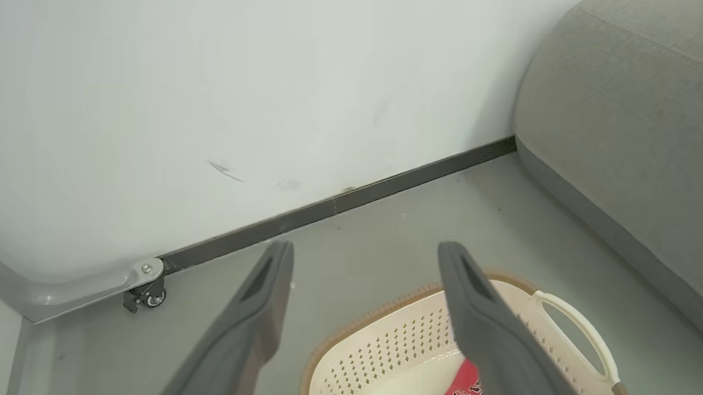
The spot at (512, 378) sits 0.065m from the camera.
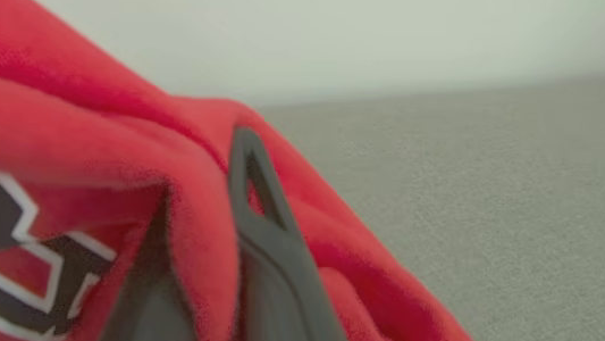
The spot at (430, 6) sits 0.521m from the camera.
